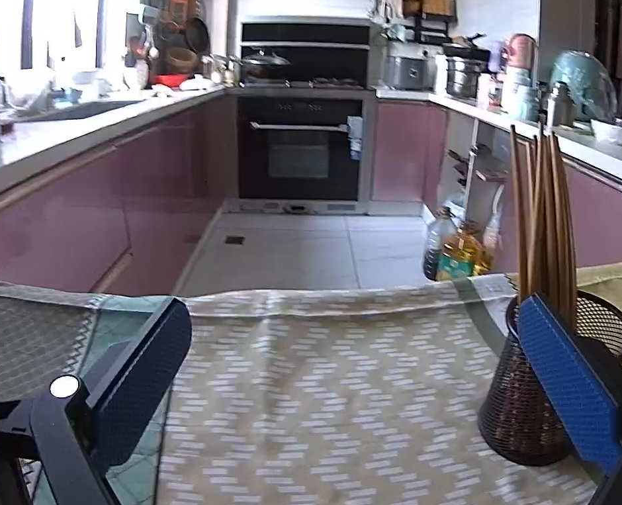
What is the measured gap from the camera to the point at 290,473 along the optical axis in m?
0.234

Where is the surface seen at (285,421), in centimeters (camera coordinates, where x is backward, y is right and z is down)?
(-27.4, -2.0, 12.2)

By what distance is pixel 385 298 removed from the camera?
394 millimetres

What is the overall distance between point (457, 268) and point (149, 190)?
1.262 metres

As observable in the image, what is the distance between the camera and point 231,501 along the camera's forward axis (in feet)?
0.696

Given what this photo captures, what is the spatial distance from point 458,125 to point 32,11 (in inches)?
83.55

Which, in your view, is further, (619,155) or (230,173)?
(230,173)

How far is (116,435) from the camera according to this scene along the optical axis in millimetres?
76

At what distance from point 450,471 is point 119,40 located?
7.977 ft

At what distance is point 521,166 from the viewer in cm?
26.9

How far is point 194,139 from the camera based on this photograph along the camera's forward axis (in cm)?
184.5

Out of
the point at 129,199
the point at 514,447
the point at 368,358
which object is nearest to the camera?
the point at 514,447

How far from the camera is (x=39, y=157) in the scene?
64.8cm

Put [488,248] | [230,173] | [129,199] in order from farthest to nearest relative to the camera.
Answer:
1. [230,173]
2. [488,248]
3. [129,199]

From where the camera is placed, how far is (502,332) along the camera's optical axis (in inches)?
14.05

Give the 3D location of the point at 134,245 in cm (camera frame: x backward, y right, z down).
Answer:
(-118.4, -54.7, -0.6)

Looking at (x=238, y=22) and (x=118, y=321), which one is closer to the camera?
(x=118, y=321)

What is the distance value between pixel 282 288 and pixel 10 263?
131.4cm

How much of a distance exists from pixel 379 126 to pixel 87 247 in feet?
6.166

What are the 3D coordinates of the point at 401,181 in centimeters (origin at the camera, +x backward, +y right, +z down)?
(-250.3, 57.0, -44.3)

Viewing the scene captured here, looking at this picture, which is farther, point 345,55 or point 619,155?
point 345,55

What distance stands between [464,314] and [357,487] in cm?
21.7

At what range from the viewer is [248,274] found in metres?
1.924
